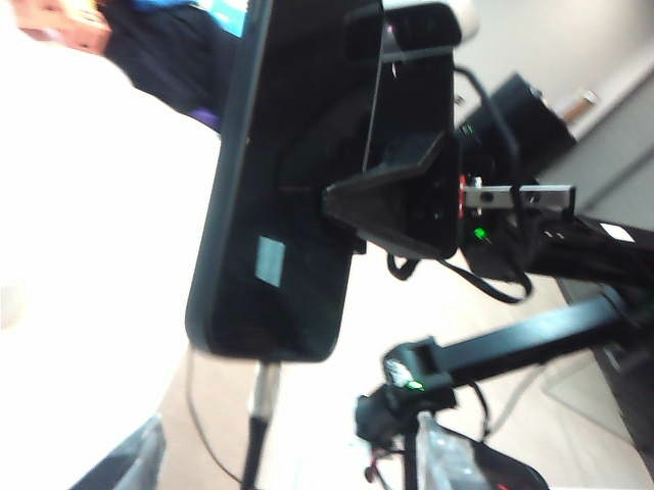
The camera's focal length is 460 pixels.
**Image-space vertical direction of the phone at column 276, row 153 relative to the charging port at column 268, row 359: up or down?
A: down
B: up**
B

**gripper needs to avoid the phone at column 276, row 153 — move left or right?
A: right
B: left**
A

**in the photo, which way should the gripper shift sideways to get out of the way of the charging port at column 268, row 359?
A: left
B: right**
B

